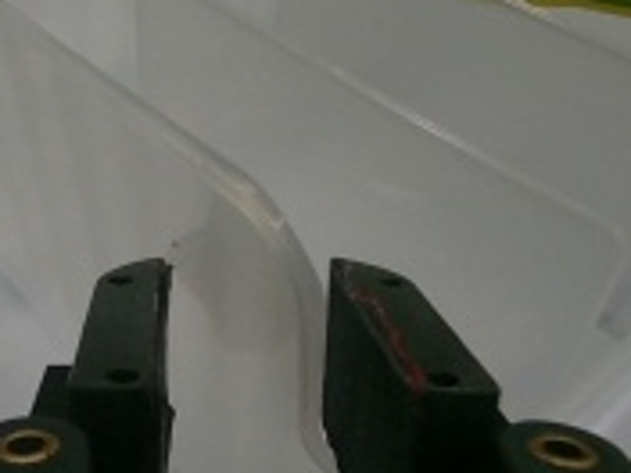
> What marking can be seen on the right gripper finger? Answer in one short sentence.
It has an uneven reddish streak along its edge.
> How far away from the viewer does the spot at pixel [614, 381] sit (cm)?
From the lens, the spot at pixel [614, 381] is about 18.7 centimeters away.
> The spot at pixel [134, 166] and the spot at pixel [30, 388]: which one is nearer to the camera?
Between the spot at pixel [134, 166] and the spot at pixel [30, 388], the one closer to the camera is the spot at pixel [134, 166].
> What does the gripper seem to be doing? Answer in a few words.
Reaching toward a clear plastic object
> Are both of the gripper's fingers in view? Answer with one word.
Yes
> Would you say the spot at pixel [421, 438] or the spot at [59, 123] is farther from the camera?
Checking the spot at pixel [421, 438] against the spot at [59, 123], the farther from the camera turns out to be the spot at [59, 123].
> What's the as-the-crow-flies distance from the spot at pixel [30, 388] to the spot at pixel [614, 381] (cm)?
The actual distance between the spot at pixel [30, 388] and the spot at pixel [614, 381] is close to 13.1 centimeters.
